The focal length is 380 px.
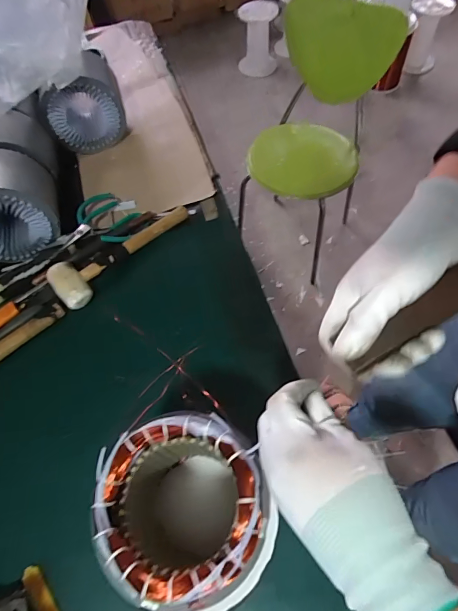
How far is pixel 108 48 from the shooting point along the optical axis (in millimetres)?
1029

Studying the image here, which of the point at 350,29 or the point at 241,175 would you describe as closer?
the point at 350,29

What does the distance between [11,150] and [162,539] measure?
629mm

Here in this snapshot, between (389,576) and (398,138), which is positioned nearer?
(389,576)

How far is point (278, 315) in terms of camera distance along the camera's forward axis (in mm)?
1431

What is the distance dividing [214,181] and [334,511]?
2.119ft

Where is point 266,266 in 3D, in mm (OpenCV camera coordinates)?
(154, -161, 1564)

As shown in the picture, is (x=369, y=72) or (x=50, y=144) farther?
(x=369, y=72)

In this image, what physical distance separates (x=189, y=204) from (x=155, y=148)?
8.74 inches

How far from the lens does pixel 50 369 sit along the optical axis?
606mm

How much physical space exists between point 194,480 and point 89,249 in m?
0.417

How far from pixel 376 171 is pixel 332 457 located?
1911 mm

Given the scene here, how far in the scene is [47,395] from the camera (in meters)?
0.602

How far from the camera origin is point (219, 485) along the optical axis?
18.64 inches

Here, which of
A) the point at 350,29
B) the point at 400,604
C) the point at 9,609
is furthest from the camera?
the point at 350,29

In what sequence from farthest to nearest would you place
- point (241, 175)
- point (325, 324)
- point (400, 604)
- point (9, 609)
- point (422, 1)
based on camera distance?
point (422, 1) → point (241, 175) → point (9, 609) → point (325, 324) → point (400, 604)

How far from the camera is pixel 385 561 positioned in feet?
0.675

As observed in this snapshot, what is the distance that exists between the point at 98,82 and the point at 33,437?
63.9 cm

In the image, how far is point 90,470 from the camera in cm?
59.2

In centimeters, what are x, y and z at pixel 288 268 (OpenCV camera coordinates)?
(24.3, -15.1, 154.8)

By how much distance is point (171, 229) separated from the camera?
0.667 m

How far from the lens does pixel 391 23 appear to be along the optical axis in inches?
44.73

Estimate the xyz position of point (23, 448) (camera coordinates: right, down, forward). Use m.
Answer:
(-0.310, 0.216, 0.568)
